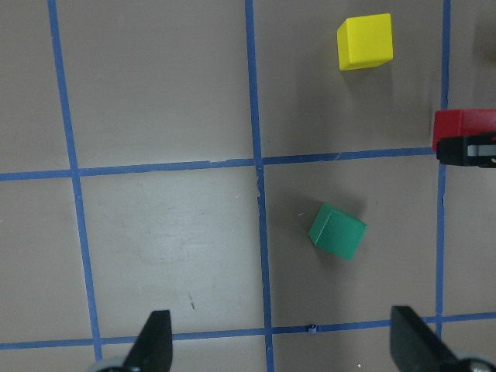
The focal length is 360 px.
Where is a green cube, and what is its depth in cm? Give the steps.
Pixel: (336, 232)
Edges: (314, 221), (358, 244)
Span in the image = √((358 − 314)² + (244 − 221)²) = 50 px
Physical span ≈ 6.0 cm
Depth = focal length × physical span ÷ span in the image = 360 × 6.0 ÷ 50 = 43.2 cm
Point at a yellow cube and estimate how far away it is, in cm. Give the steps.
Pixel: (364, 36)
Edges: (338, 45), (391, 38)
Span in the image = √((391 − 338)² + (45 − 38)²) = 53 px
Physical span ≈ 5.9 cm
Depth = focal length × physical span ÷ span in the image = 360 × 5.9 ÷ 53 = 40.1 cm
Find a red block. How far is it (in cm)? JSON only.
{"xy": [452, 123], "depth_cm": 39.2}
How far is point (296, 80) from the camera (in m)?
0.454
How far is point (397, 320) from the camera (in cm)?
13.8
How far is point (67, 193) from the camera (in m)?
0.471
